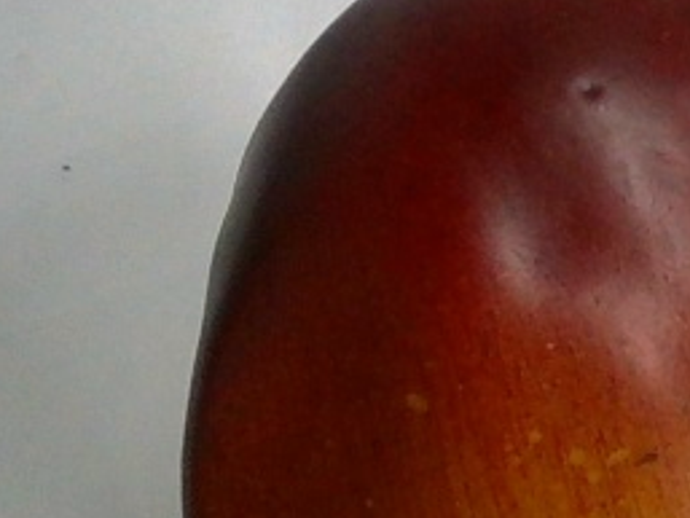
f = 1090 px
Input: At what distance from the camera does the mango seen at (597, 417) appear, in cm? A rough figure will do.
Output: 7 centimetres
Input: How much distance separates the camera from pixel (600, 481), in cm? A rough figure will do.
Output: 7 centimetres
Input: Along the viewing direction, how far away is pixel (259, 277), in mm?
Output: 79 millimetres
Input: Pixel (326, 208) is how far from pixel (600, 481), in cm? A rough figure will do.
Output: 3 centimetres
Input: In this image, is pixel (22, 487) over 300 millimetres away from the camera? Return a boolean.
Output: false
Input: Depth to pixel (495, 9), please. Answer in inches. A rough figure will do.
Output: 3 inches
